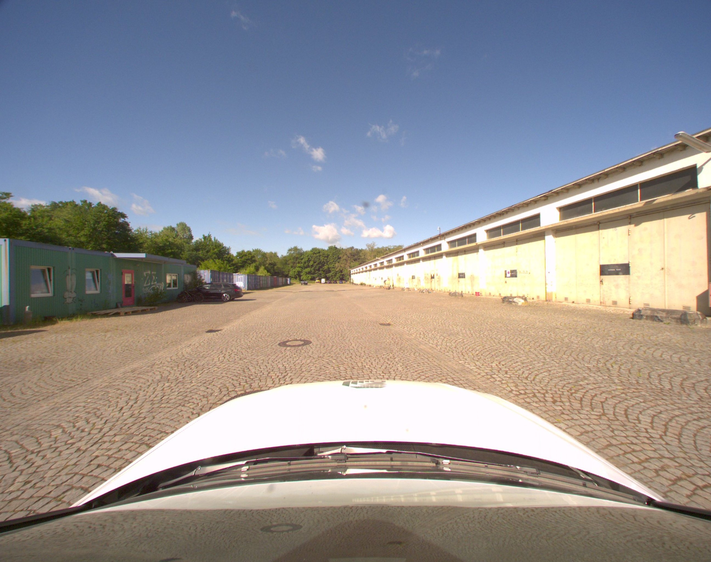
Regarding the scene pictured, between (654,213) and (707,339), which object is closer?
(707,339)

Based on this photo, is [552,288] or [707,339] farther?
[552,288]

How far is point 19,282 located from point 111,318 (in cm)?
287

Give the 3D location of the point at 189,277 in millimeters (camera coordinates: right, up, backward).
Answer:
(-14780, 197, -23017)

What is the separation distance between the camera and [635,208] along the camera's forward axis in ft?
33.1

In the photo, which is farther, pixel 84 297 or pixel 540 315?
pixel 84 297

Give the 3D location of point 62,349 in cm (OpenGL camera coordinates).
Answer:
(-697, -162, -623)

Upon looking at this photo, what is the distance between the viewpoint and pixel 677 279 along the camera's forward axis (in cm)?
909

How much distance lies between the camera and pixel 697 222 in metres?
8.57

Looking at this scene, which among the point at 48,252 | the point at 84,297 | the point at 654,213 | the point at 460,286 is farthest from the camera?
the point at 460,286

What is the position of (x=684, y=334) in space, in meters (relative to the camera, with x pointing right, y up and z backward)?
(7.59, -1.26, -6.23)

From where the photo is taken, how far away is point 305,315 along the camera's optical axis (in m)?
11.6

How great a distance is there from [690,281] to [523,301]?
5185mm

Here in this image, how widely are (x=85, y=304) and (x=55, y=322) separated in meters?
2.70

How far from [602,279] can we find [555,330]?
692 cm

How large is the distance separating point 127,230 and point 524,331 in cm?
5499

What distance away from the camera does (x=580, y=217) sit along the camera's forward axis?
39.1ft

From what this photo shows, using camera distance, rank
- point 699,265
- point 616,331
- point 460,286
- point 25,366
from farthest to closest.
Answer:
1. point 460,286
2. point 699,265
3. point 616,331
4. point 25,366

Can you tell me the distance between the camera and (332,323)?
9.31 m

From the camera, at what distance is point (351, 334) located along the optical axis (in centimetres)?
748

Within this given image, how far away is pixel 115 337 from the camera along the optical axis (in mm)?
7594

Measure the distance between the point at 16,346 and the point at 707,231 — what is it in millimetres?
19706

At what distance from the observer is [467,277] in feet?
72.9
